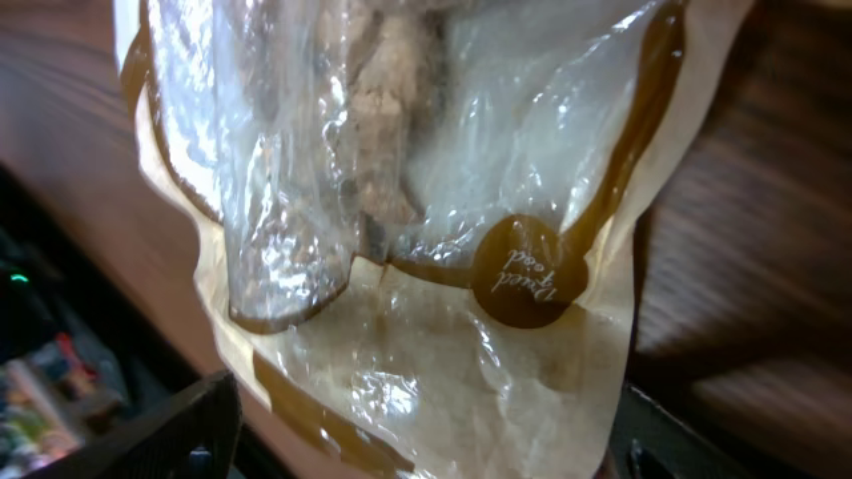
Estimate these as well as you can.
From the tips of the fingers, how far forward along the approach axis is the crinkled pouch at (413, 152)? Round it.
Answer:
2 centimetres.
